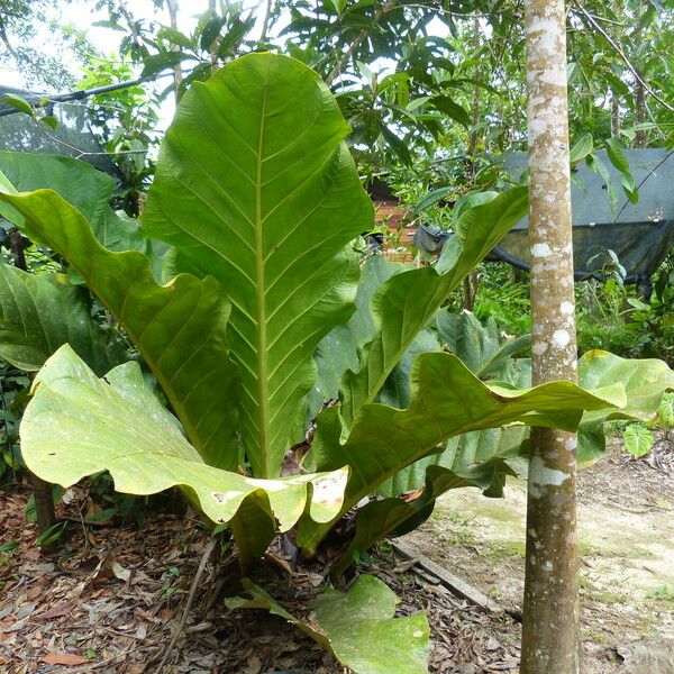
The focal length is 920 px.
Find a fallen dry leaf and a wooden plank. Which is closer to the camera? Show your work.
Fallen dry leaf: pixel (63, 658), depth ≈ 211.8 cm
Wooden plank: pixel (448, 579), depth ≈ 240.8 cm
Depths: 211.8 < 240.8
Closer to the camera: fallen dry leaf
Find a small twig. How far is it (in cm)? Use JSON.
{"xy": [189, 602], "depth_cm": 212.3}
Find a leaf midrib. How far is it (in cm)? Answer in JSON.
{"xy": [262, 303], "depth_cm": 210.7}
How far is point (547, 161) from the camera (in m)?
1.82
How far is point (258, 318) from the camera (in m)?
2.12
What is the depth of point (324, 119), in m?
1.86
